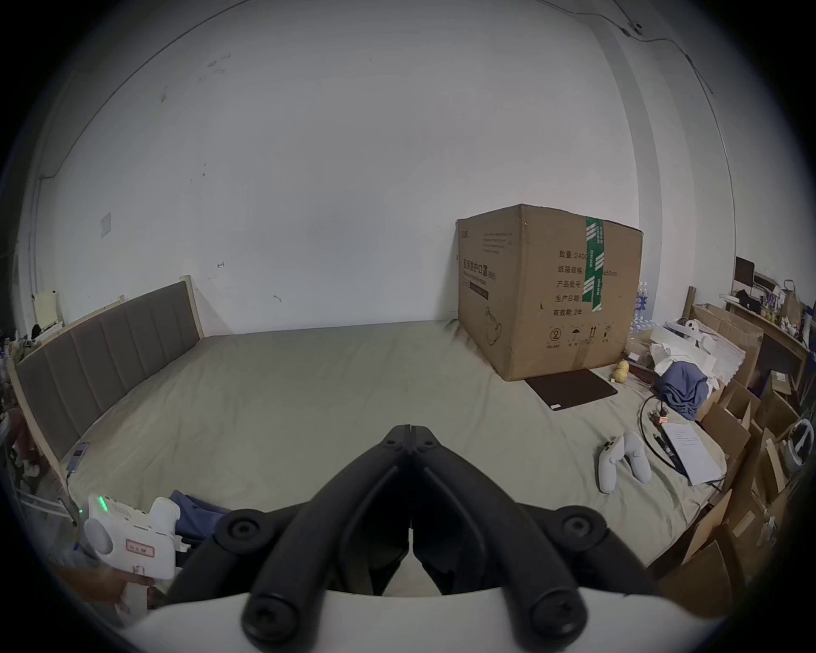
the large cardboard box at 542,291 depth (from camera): 0.575 m.
